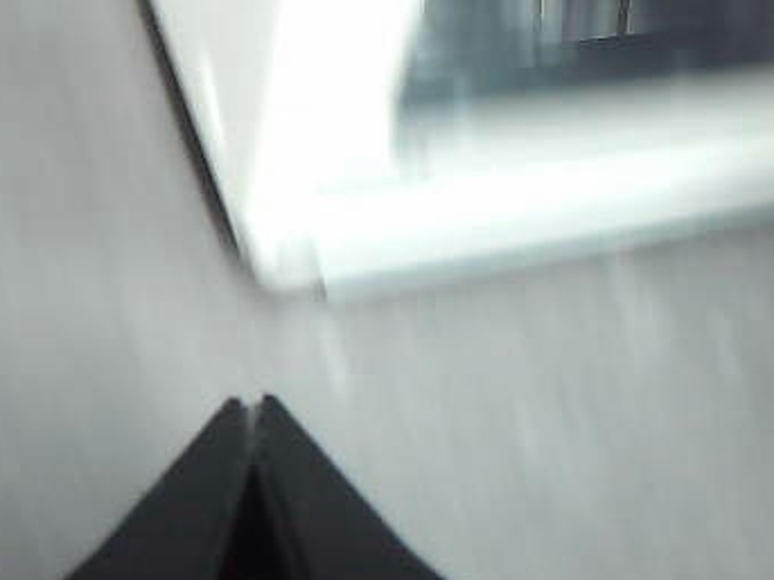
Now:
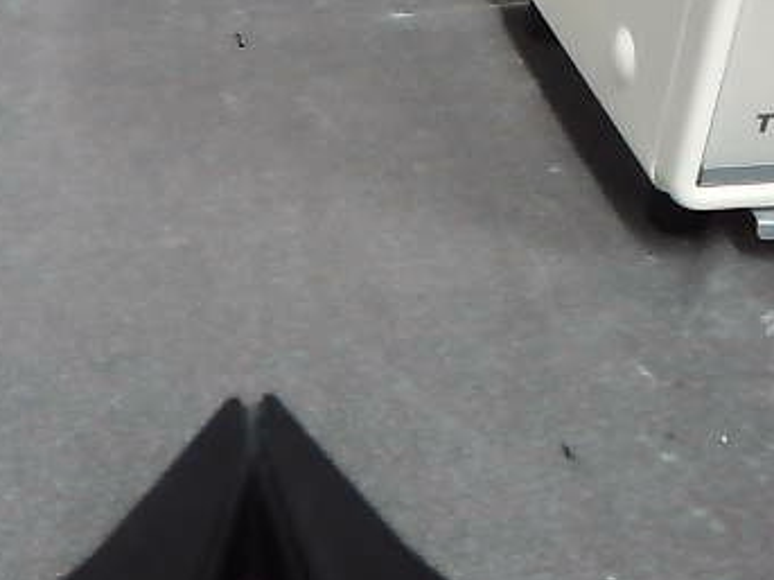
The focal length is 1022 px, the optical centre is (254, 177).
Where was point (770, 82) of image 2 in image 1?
[322, 166]
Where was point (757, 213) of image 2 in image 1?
[322, 253]
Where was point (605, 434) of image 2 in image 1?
hidden
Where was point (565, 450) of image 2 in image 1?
hidden
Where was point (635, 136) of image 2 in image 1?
[223, 186]
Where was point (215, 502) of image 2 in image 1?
on the gripper
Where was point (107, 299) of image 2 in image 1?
out of view
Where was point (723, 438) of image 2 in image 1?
hidden
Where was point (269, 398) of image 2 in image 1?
on the gripper
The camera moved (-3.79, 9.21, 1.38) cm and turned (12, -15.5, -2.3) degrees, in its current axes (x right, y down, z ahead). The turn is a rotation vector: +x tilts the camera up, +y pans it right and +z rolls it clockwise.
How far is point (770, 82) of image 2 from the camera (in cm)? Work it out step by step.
Match in image 1: (322, 166)
Lens distortion: small
With the camera's turn undone = (322, 166) rotated by (-12, 15.5, 2.3) degrees = (614, 399)
Disparity in y = 399 − 82 = 317 px
Pixels from centre = 399 − 177 = 222 px
Depth = (focal length × move down − pixels from centre × move ahead) ÷ disparity = (1022 × 9.21 − 222 × 1.38) ÷ 317 = (9412.62 − 306.36) ÷ 317 = 9106.26 ÷ 317 = 28.7 cm
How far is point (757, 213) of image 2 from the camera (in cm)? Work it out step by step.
Match in image 1: (322, 253)
Lens distortion: small
With the camera's turn undone = (322, 253) rotated by (-12, 15.5, 2.3) degrees = (614, 496)
Disparity in y = 496 − 213 = 283 px
Pixels from centre = 496 − 177 = 319 px
Depth = (focal length × move down − pixels from centre × move ahead) ÷ disparity = (1022 × 9.21 − 319 × 1.38) ÷ 283 = (9412.62 − 440.22) ÷ 283 = 8972.4 ÷ 283 = 31.7 cm
